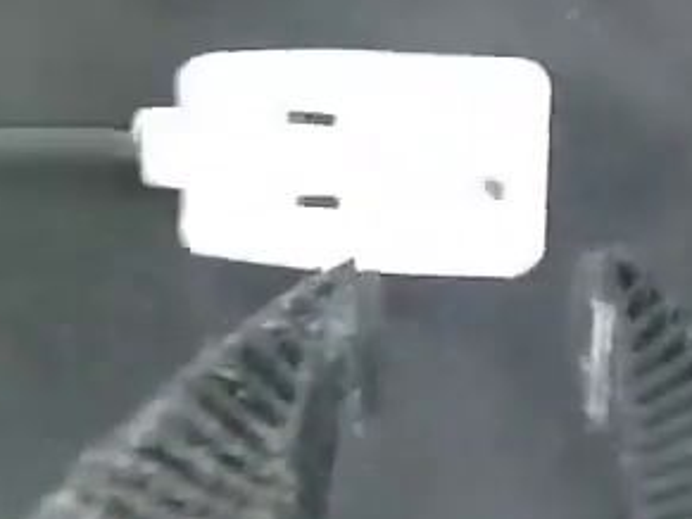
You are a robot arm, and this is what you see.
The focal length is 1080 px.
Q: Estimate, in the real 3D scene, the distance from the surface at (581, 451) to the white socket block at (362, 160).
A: 59 millimetres or so.
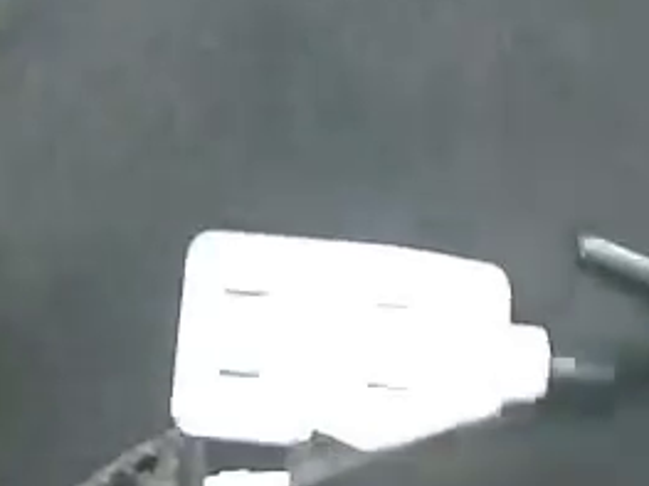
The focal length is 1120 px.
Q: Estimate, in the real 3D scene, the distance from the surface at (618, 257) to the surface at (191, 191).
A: 74 millimetres or so.
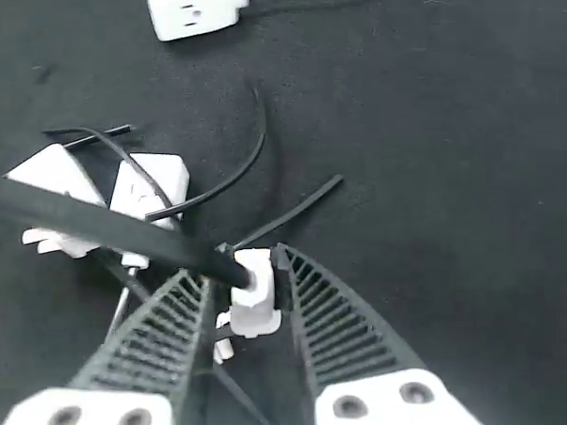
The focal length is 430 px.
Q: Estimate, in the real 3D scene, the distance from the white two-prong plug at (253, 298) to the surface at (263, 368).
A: 90 millimetres or so.
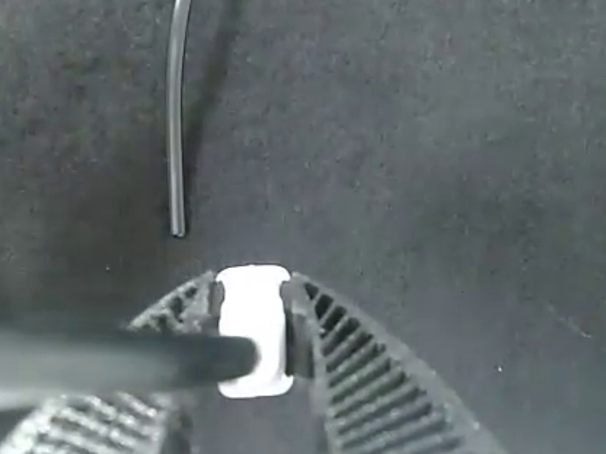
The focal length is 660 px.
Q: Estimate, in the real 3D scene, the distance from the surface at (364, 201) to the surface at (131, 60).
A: 88 millimetres or so.
